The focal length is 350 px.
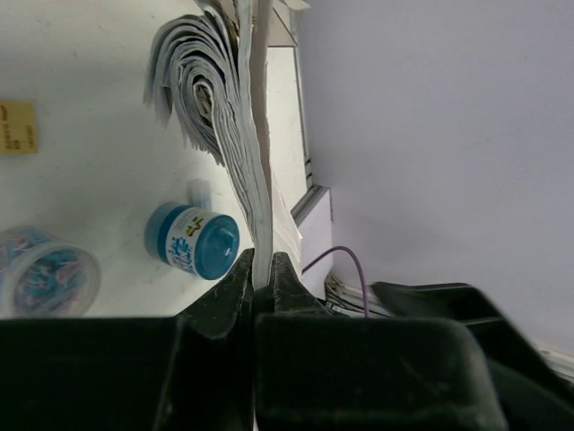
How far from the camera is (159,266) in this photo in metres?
0.367

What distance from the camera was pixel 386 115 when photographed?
22.39 inches

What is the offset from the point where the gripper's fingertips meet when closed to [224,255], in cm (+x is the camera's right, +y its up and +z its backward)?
(-4.8, -1.9, -19.2)

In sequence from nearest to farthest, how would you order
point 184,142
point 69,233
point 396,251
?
point 69,233 → point 184,142 → point 396,251

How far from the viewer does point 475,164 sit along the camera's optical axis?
1.785ft

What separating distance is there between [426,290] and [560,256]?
53.1 centimetres

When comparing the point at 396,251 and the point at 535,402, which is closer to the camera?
the point at 535,402

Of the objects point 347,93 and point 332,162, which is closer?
point 347,93

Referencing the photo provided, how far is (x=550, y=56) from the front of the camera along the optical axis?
1.400 feet

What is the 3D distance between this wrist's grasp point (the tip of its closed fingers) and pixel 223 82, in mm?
72

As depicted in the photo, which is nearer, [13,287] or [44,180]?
[13,287]

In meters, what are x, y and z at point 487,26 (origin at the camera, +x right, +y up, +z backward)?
(0.261, 0.242, -0.439)

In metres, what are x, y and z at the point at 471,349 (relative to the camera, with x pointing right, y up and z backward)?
(0.018, -0.012, -0.032)

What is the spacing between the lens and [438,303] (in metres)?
0.180

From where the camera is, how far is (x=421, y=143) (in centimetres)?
56.7

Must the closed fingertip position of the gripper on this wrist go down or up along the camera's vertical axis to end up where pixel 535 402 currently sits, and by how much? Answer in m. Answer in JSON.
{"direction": "down", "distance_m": 0.063}

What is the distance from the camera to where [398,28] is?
48.6 centimetres

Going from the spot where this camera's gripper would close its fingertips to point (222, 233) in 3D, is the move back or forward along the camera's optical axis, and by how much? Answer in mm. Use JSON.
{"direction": "forward", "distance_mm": 183}

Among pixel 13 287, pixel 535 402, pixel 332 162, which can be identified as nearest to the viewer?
pixel 535 402

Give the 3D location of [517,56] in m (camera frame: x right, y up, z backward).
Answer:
(0.301, 0.206, -0.441)

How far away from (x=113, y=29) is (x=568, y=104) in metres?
0.526

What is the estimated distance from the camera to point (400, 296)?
164 mm

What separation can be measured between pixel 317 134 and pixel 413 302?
52.1cm

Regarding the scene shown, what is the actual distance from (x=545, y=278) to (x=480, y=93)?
1.121ft

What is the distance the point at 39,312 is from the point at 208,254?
136mm

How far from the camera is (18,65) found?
222 millimetres

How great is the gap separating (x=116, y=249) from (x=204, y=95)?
241 millimetres
